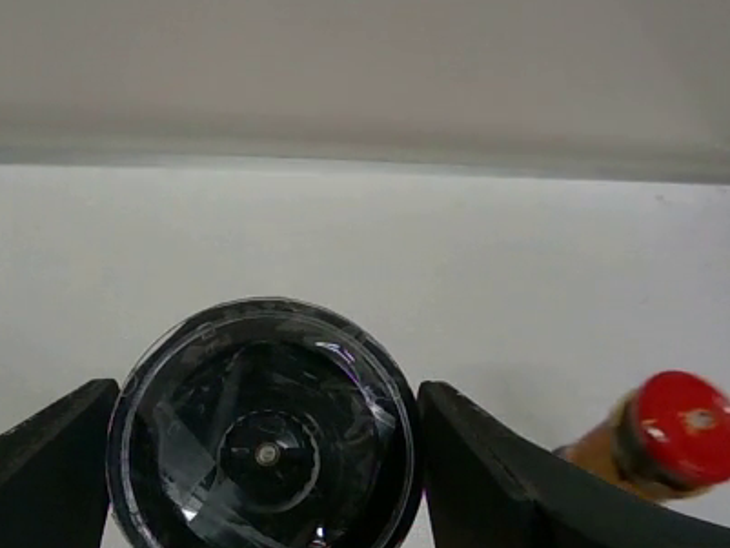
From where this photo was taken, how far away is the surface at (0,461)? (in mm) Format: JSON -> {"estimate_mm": 92}
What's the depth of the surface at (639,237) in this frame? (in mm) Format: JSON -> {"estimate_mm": 685}
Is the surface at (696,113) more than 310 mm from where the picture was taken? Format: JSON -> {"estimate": true}
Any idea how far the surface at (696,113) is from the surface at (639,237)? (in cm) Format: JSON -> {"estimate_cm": 13.2}
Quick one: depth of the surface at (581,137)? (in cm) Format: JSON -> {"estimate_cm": 70.4}
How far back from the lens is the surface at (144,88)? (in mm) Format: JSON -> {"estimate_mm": 554}
